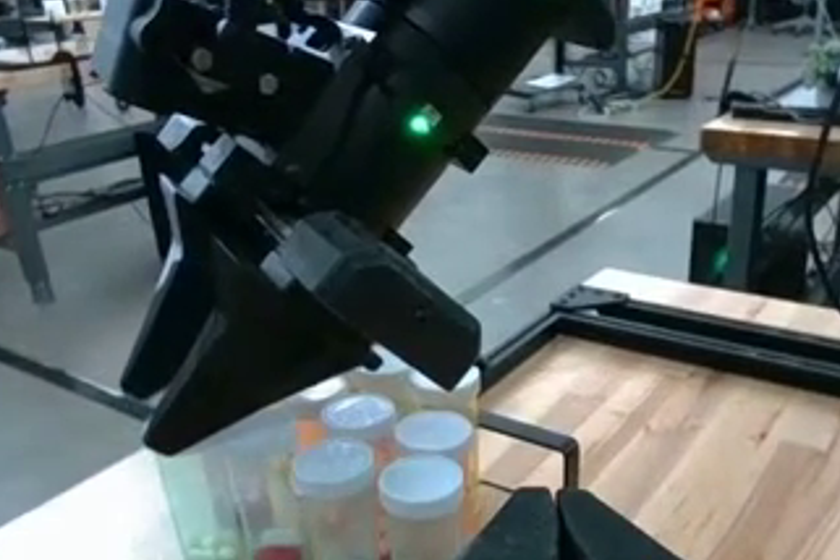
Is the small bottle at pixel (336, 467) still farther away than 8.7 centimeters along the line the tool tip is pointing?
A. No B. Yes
B. Yes
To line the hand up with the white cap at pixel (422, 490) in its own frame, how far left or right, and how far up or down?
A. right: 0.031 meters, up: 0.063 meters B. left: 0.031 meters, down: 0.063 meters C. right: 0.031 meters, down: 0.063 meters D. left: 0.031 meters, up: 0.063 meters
B. left: 0.031 meters, down: 0.063 meters
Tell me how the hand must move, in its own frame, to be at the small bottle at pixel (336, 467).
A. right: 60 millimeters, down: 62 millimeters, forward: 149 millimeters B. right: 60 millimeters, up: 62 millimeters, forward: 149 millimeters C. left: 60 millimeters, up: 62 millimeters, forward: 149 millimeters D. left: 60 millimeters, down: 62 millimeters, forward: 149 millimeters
D. left: 60 millimeters, down: 62 millimeters, forward: 149 millimeters
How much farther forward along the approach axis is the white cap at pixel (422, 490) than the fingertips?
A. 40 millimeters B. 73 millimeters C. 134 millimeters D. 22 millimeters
C. 134 millimeters
